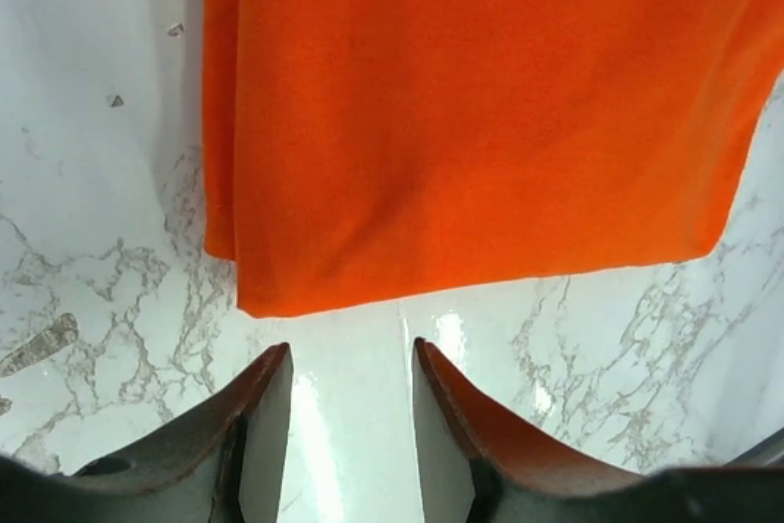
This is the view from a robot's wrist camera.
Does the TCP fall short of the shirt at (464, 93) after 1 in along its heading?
Yes.
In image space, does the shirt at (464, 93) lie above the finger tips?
Yes.
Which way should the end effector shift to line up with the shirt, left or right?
Right.
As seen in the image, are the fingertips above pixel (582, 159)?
No.
